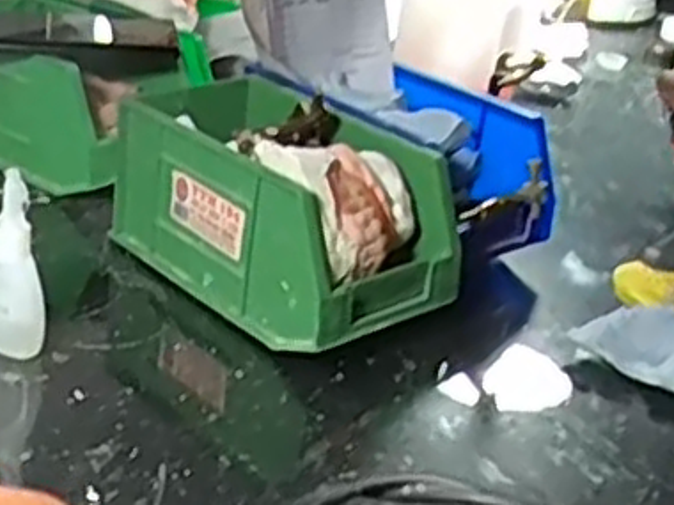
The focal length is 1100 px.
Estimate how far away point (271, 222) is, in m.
0.530
